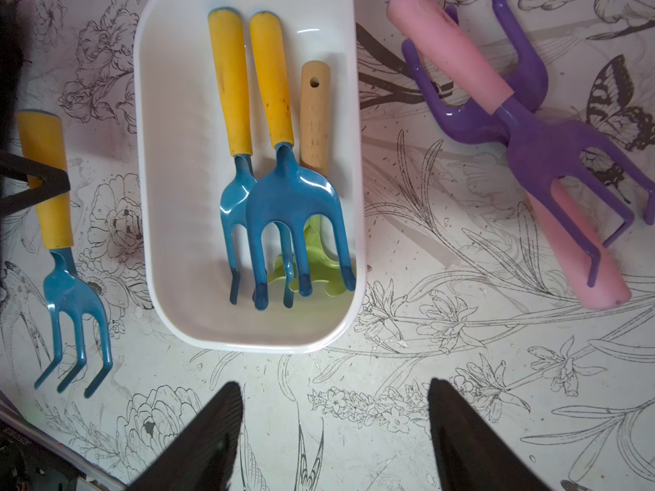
- The pink handle seen at column 420, row 17 — how far ahead of the fingertips along the approach axis? Answer in cm.
- Close to 15.9cm.
- Move the jaws to point at the pink handle seen at column 420, row 17: how far each way? Answer in cm.
- Correction is 5.4cm to the right and 12.9cm up.
